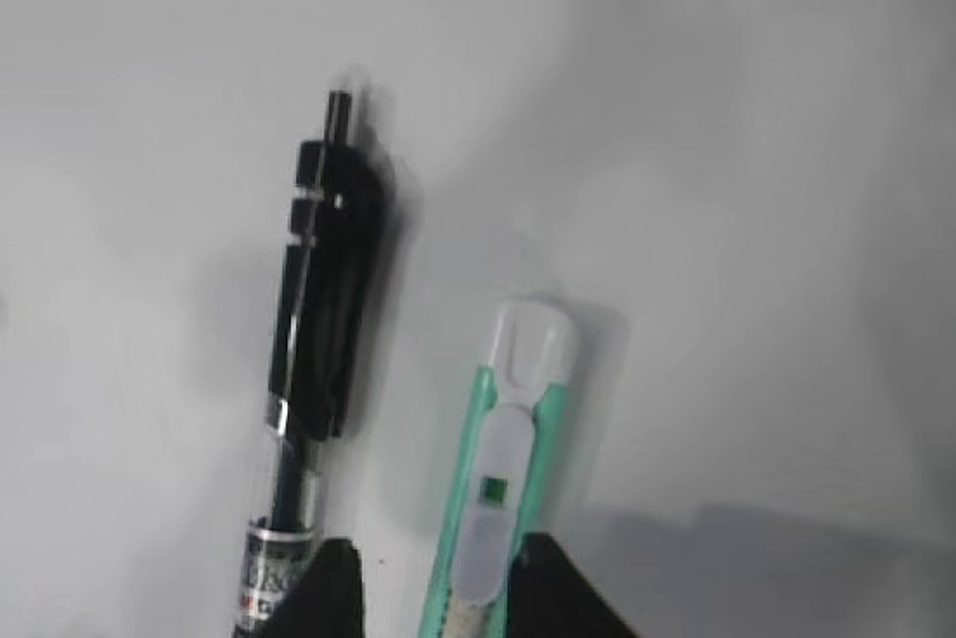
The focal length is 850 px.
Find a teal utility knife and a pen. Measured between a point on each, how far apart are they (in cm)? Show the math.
Teal utility knife: pixel (520, 390), depth ~ 14.5 cm
Pen: pixel (338, 208), depth ~ 14.0 cm
Difference in the image plane ~ 4.3 cm
Depth difference = 14.5 - 14.0 = 0.5 cm
Total distance = sqrt(difference in the image plane**2 + depth difference**2) = sqrt(4.3**2 + 0.5**2) = 4.3 cm
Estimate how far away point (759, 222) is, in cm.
13.9
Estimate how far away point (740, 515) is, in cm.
14.3
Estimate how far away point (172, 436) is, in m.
0.157
